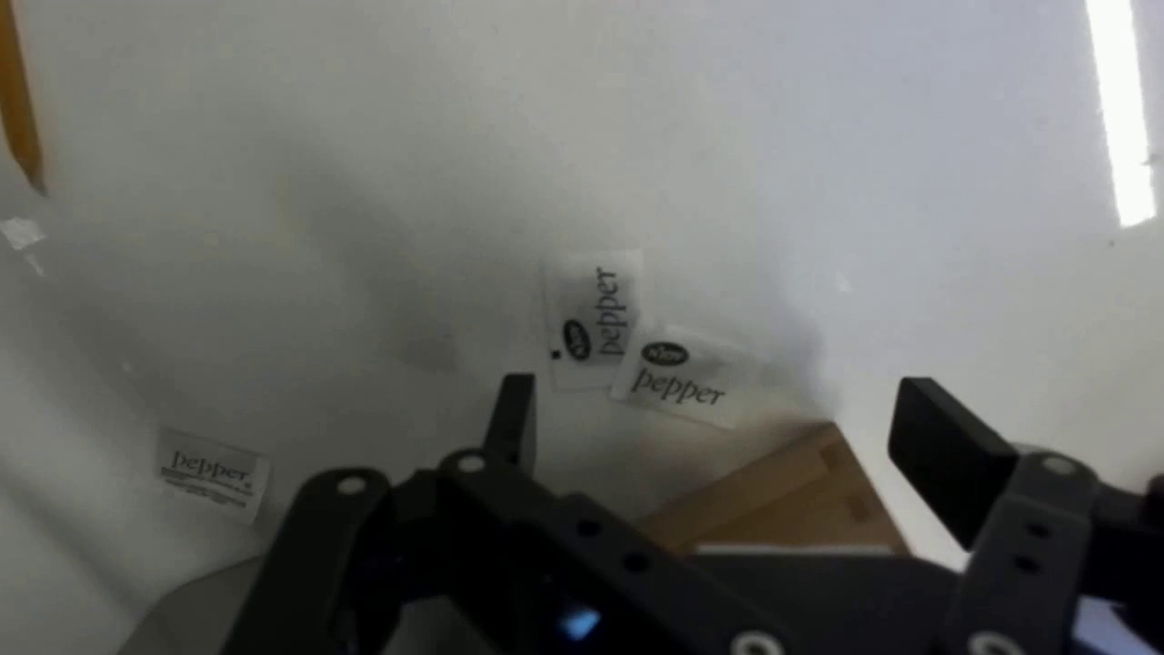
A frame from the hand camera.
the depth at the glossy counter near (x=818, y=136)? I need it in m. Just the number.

0.157

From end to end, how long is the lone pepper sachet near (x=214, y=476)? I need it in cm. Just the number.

3.3

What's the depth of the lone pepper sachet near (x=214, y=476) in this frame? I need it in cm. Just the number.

20.6

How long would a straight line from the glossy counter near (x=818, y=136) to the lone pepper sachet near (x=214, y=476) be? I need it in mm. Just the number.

198

